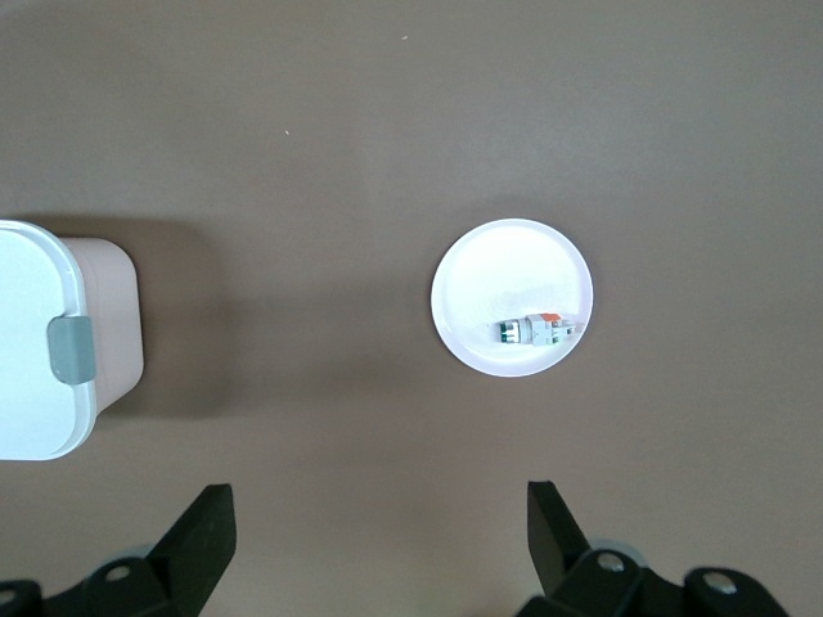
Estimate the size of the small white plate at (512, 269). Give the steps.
Physical size ≈ 18.7 cm
Edges: (431, 297), (592, 297)
Size in pixels = 592 - 431 = 161 px
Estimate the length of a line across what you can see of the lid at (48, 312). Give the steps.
Physical size ≈ 22.3 cm
Edges: (48, 232), (48, 458)
Size in pixels = 458 - 232 = 226 px
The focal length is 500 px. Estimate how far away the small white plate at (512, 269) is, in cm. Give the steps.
Depth = focal length × physical size / size in pixels = 500 × 18.7 / 161 = 58.1 cm
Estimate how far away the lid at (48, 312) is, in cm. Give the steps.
Depth = focal length × physical size / size in pixels = 500 × 22.3 / 226 = 49.3 cm
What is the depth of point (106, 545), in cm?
68.5
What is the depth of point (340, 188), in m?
0.578
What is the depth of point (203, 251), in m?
0.600
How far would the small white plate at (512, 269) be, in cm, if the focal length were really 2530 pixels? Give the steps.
Depth = focal length × physical size / size in pixels = 2530 × 18.7 / 161 = 293.9 cm
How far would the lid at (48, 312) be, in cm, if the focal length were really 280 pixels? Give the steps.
Depth = focal length × physical size / size in pixels = 280 × 22.3 / 226 = 27.6 cm
